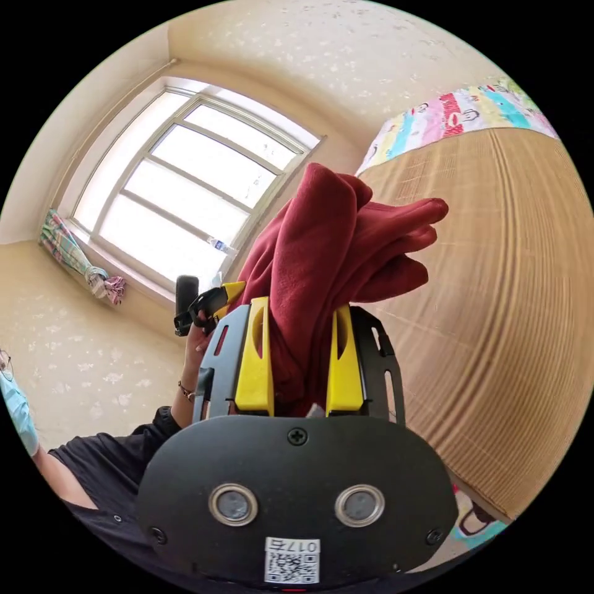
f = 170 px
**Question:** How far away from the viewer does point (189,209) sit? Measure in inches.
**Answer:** 54.1 in

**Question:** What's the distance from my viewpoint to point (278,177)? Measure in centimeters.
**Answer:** 149.2 cm

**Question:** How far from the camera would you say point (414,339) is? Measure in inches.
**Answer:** 12.9 in

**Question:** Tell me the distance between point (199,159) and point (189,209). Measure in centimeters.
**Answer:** 57.1 cm

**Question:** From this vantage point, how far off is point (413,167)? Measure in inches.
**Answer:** 20.9 in

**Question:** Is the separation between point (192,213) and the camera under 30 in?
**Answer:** no

